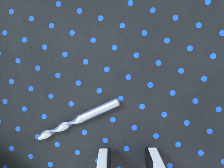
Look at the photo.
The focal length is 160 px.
Compute the depth of point <61, 87> in camera coordinates.
A) 351 mm
B) 210 mm
C) 587 mm
D) 126 mm
D
Compute the depth of point <176, 43> in camera coordinates.
A) 56 mm
B) 117 mm
C) 81 mm
D) 39 mm
B
Compute the depth of point <178, 83> in camera coordinates.
A) 226 mm
B) 118 mm
C) 62 mm
B
Compute the depth of point <160, 115> in camera coordinates.
A) 34 mm
B) 120 mm
C) 63 mm
D) 227 mm
B
